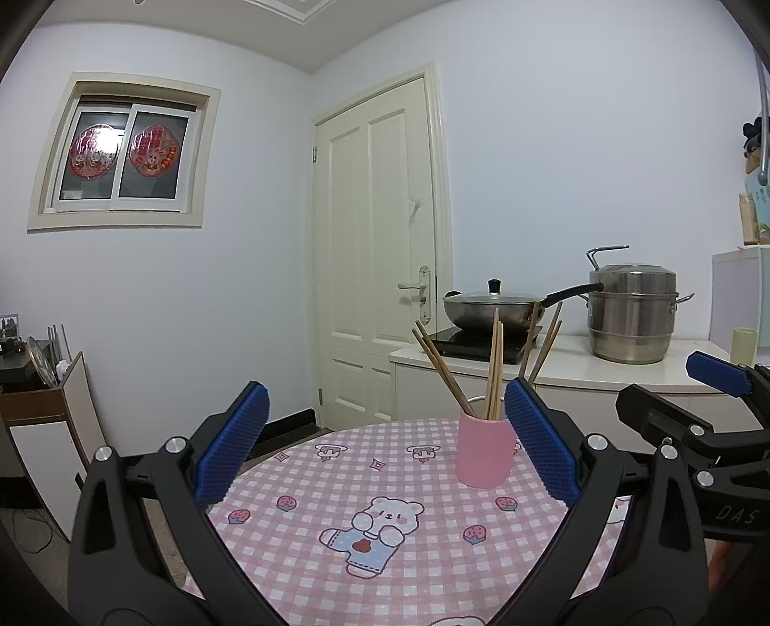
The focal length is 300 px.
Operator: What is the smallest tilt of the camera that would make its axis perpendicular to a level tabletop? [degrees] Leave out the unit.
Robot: 84
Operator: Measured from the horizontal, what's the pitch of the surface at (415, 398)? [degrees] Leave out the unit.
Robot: 89
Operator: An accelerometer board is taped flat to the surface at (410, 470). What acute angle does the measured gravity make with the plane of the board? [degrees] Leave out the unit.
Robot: 90
